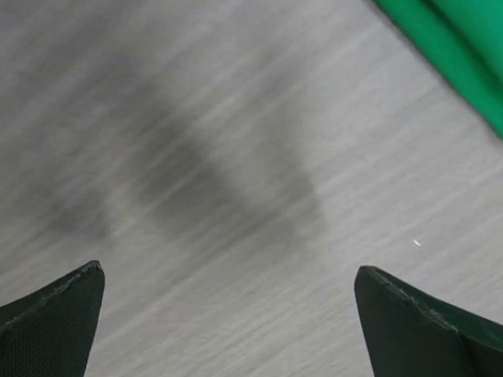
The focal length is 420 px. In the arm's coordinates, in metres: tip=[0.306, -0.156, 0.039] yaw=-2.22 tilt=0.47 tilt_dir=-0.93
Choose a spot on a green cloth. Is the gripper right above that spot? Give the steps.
Green cloth: pixel (498, 24)
Spot straight below the gripper: (224, 238)
Offset right in the image ≈ 0.084 m
Offset up in the image ≈ 0.081 m
Image right, in the arm's axes = (cos(yaw), sin(yaw)) = (cos(-2.22), sin(-2.22)) = (-0.605, -0.797)
Image up, in the arm's axes = (-sin(yaw), cos(yaw)) = (0.797, -0.605)
Move = offset right × image right + offset up × image up = 0.084 × (-0.605, -0.797) + 0.081 × (0.797, -0.605) = (0.014, -0.116) m
New position = tip + move = (0.306, -0.156) + (0.014, -0.116) = (0.320, -0.272) m
Distance to move = √(0.014² + (-0.116)²) = 0.117 m
Lined up (within 0.02 m)? 0.117 ≥ 0.02, so no
